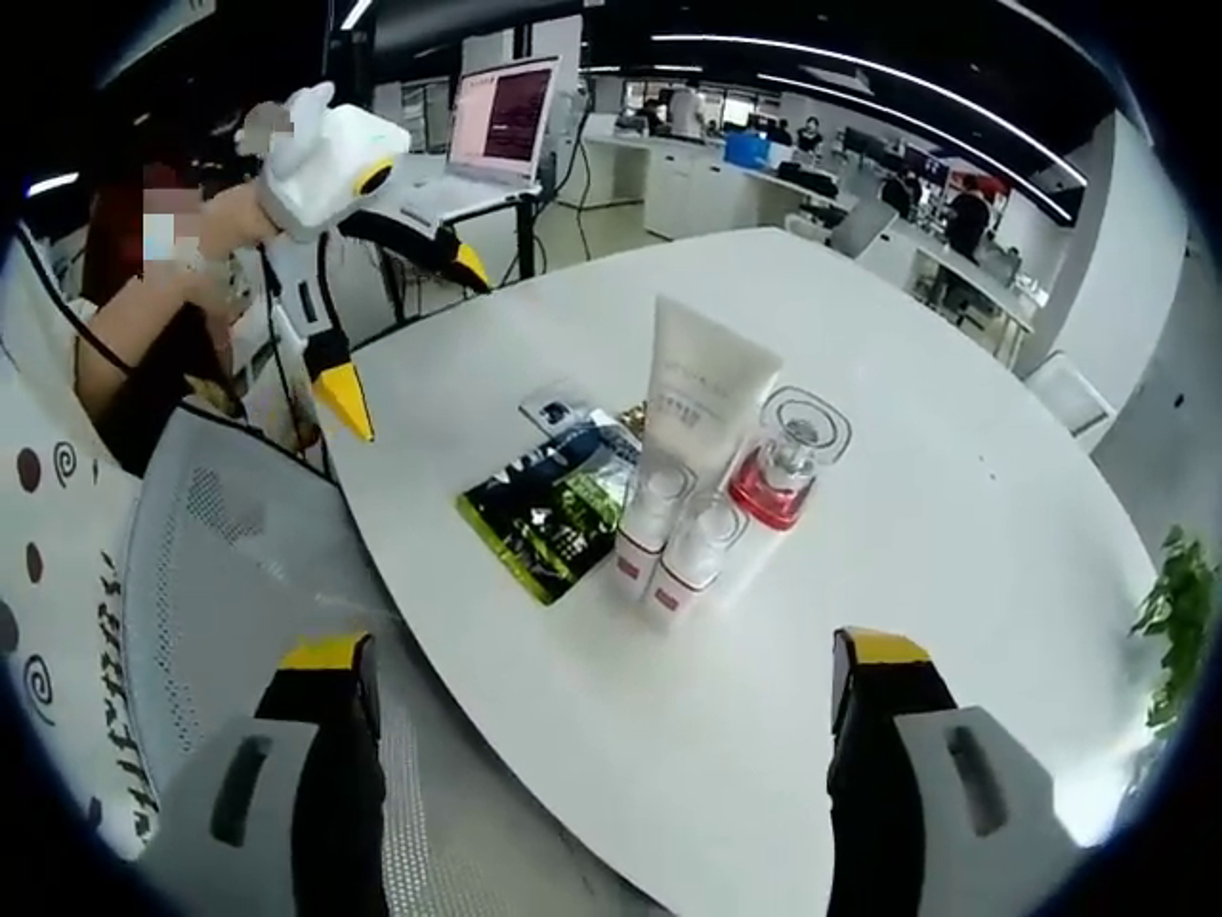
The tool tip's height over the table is 13.0 cm.
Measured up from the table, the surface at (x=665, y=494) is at 11.9 cm.
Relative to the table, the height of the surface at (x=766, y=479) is 13.4 cm.
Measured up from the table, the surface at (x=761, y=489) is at 12.9 cm.
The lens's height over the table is 26.3 cm.
